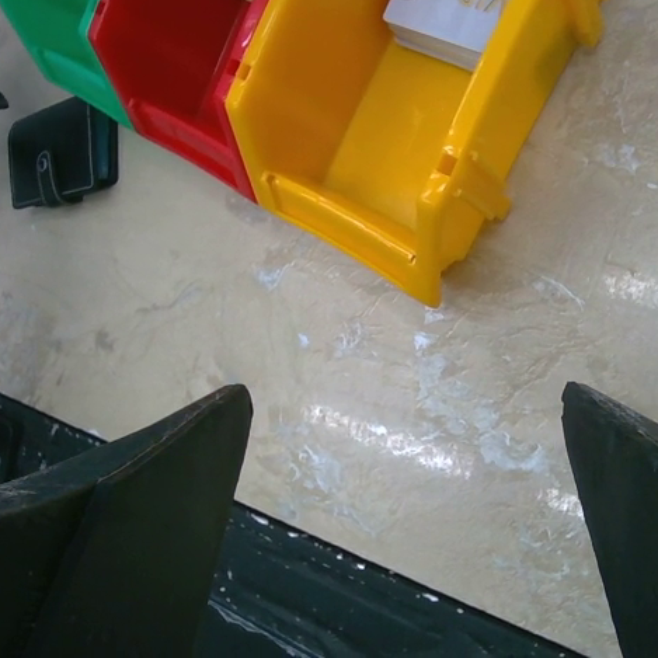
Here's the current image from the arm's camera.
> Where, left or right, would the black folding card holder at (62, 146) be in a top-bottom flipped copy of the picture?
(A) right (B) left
(B)
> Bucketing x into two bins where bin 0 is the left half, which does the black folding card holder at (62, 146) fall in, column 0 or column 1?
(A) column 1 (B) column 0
(B)
